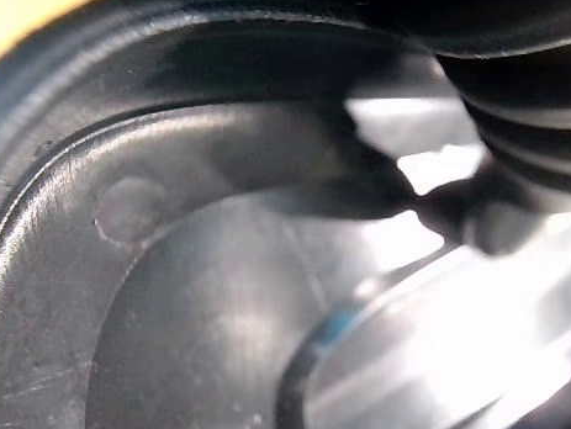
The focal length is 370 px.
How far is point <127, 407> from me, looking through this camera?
Somewhere near 7.1 centimeters.
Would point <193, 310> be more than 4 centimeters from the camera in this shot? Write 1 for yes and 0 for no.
1
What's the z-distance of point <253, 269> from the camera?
About 8.2 centimeters from the camera.
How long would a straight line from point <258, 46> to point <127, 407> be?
Around 7.1 centimeters, point to point.
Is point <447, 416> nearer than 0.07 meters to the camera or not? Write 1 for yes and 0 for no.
0
